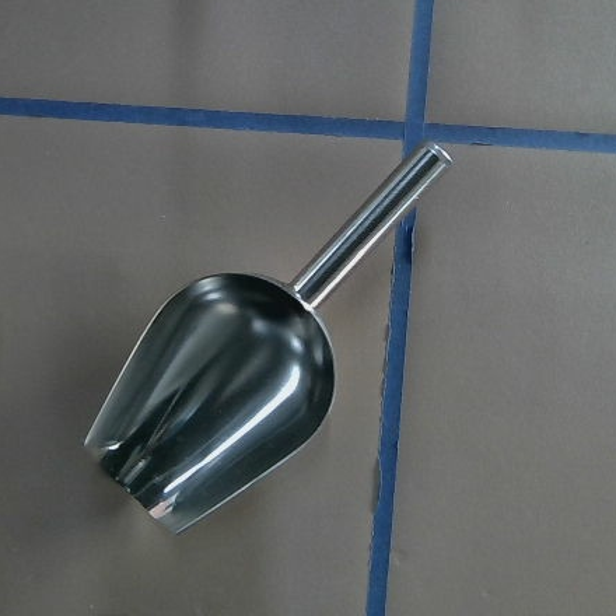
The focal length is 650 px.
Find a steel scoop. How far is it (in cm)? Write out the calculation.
Pixel: (224, 388)
Opposite edges: (123, 488), (446, 154)
Apparent span = √((446 − 123)² + (488 − 154)²) = 465 px
Real span ≈ 23.7 cm
Distance = focal length × real span / apparent span = 650 × 23.7 / 465 = 33.1 cm
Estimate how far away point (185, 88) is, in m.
0.365
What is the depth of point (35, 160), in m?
0.369
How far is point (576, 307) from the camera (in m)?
0.348
